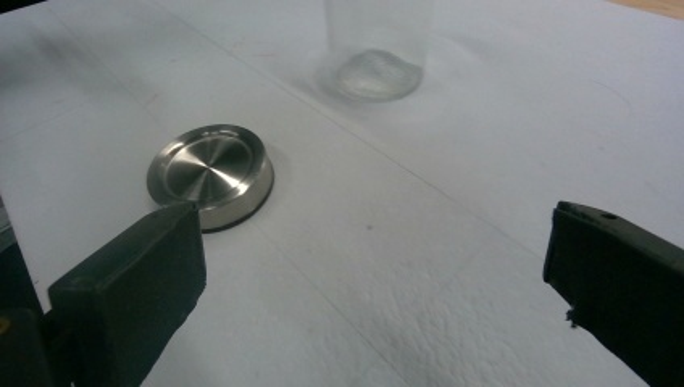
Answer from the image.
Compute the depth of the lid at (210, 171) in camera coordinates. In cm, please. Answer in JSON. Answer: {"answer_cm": 20.7}
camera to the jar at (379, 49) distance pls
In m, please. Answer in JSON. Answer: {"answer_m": 0.245}
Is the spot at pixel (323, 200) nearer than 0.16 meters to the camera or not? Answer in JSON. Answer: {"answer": false}
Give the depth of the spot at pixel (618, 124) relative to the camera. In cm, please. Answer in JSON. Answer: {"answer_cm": 23.3}
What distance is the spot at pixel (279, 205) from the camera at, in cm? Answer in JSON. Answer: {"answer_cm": 21.0}
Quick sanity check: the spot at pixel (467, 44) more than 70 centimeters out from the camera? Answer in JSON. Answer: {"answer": false}
